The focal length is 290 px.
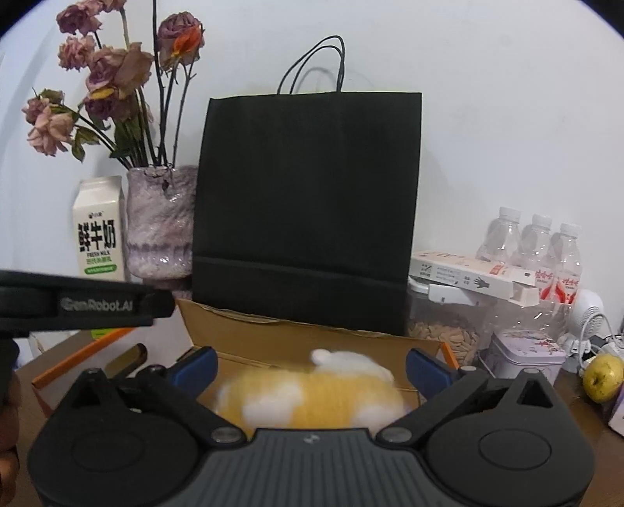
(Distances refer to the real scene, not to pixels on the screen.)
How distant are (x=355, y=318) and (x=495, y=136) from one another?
13.17 inches

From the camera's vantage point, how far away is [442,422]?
61mm

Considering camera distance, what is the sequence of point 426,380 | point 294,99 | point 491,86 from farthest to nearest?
1. point 491,86
2. point 294,99
3. point 426,380

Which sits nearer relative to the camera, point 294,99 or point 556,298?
point 294,99

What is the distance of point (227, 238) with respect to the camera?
323 millimetres

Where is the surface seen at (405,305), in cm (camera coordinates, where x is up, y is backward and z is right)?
(-2.6, -30.1, 9.9)

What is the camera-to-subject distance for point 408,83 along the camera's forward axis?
0.327m

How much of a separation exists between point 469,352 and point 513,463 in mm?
317

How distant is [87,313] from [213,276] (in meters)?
0.251

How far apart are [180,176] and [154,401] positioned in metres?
0.317

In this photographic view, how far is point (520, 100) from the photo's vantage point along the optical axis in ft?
0.960

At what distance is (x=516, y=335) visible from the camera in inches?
12.31

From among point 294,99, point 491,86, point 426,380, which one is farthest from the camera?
point 491,86

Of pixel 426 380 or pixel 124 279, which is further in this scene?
pixel 124 279

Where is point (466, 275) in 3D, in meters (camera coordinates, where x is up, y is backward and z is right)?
(0.006, -0.274, 0.161)

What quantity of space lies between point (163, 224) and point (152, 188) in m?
0.048

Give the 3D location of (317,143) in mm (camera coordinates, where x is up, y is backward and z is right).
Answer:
(142, -276, 5)

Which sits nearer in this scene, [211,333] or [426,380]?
[426,380]

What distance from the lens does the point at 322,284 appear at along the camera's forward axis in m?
0.310

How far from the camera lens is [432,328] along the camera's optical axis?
1.038 ft

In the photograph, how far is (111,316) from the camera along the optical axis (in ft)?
0.328

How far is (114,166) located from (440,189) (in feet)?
1.935

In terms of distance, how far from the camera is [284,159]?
0.288m
